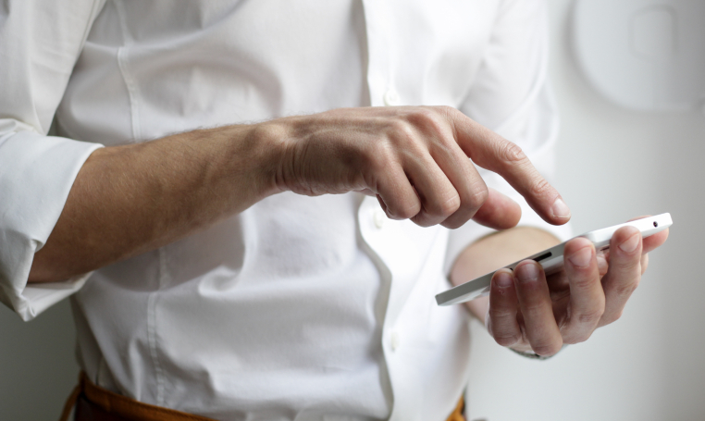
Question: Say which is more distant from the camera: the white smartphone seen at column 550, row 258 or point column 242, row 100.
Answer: Point column 242, row 100, by depth.

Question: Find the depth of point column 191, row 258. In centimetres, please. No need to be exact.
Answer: About 43 cm from the camera.

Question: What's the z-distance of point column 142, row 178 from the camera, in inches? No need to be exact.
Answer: 15 in.

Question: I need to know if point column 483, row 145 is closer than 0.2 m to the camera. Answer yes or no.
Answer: No.

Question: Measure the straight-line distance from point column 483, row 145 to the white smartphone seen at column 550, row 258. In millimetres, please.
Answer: roughly 71 mm

